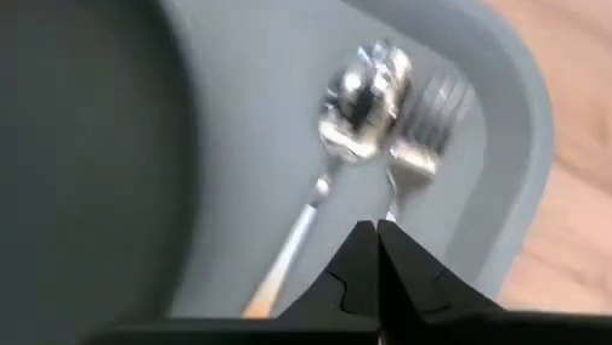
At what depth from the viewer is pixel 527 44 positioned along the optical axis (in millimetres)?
178

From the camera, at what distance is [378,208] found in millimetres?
164

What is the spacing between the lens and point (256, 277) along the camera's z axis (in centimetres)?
15.9

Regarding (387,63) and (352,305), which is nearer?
(352,305)

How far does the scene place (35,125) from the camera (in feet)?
0.520

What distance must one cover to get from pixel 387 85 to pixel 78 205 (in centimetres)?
13.5

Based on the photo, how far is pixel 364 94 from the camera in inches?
6.74

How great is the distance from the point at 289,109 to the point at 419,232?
76 millimetres

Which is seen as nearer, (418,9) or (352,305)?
(352,305)

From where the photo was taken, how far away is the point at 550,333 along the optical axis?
0.032 metres

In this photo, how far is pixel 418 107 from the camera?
17.0 centimetres

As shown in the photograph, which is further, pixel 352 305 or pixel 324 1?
pixel 324 1

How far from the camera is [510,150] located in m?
0.163

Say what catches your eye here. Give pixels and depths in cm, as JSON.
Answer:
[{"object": "spoon", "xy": [358, 96], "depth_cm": 17.1}]

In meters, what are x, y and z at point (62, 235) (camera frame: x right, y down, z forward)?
(-0.092, 0.024, 0.153)

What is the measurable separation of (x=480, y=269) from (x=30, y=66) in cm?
20.0

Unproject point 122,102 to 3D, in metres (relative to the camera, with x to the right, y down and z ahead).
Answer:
(-0.074, -0.028, 0.164)

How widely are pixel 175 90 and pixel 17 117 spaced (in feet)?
0.196
